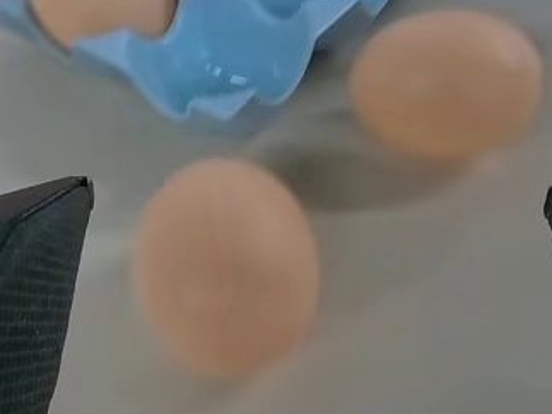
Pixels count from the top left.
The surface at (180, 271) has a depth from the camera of fourteen centimetres.
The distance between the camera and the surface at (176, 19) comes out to twenty centimetres.
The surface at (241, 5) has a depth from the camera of twenty centimetres.
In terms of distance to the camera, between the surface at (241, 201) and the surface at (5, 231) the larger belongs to the surface at (241, 201).
